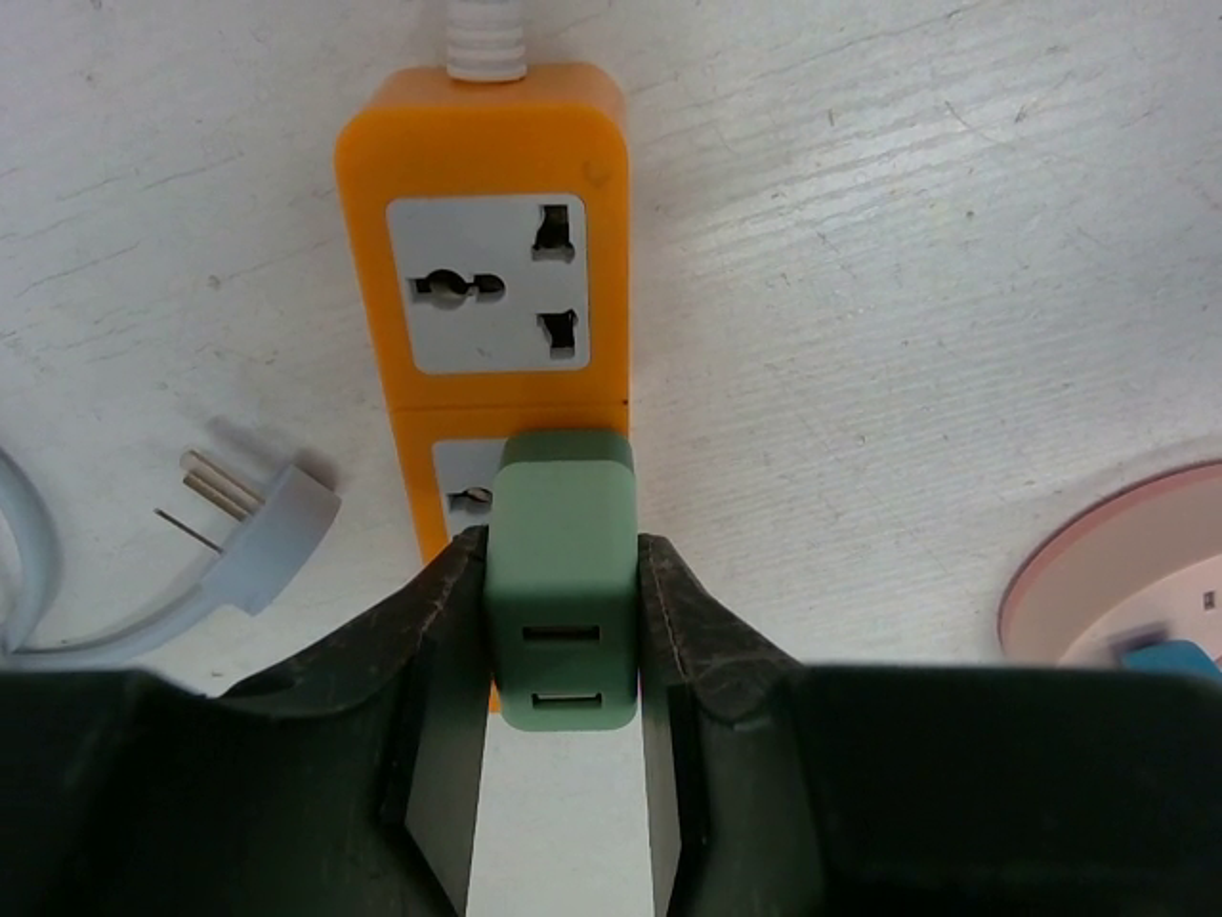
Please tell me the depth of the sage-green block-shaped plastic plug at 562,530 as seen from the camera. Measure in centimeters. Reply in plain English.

From the lens, the sage-green block-shaped plastic plug at 562,530 is about 13.4 cm away.

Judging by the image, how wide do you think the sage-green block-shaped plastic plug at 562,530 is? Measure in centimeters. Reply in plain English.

In reality, the sage-green block-shaped plastic plug at 562,530 is 2.3 cm wide.

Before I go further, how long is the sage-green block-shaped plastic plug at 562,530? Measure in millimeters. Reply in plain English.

End to end, the sage-green block-shaped plastic plug at 562,530 spans about 57 mm.

